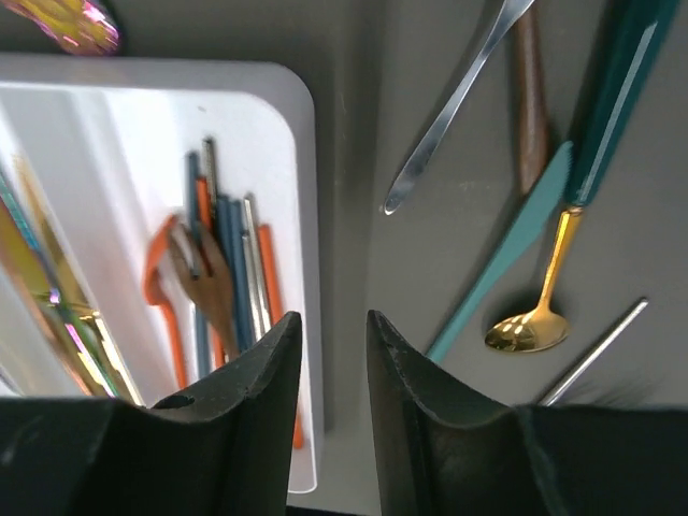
aligned with the brown handle seen at (533, 140) within 3.9 centimetres? (Y/N)

N

Project the fingertip-to-teal-handled utensil seen at (641, 27) vector onto the approach axis: how long is it in centimeters? Round it. Leave out the unit.

6

How far does the teal-handled utensil seen at (641, 27) sit to either side of the jaws in centimeters? Round it. Leave out the unit. Use signs: + is right.

+9

How far in front of the end effector tip, along its axis, is the brown handle seen at (533, 140) in centimeters? Round it. Leave out the unit.

5

